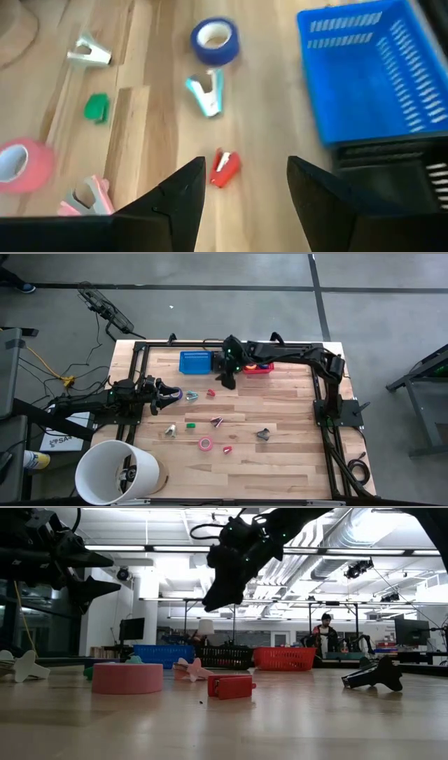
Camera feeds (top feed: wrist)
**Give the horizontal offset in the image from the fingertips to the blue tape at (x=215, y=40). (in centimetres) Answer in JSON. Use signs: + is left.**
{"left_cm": 2.7}

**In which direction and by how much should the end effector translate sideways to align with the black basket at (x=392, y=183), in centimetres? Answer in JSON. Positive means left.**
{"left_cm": -15.0}

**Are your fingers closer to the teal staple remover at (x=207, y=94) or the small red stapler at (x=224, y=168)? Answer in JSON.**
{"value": "small red stapler"}

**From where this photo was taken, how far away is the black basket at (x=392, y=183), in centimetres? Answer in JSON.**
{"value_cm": 21.7}

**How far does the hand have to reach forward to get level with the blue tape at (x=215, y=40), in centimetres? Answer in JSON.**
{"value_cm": 22.9}

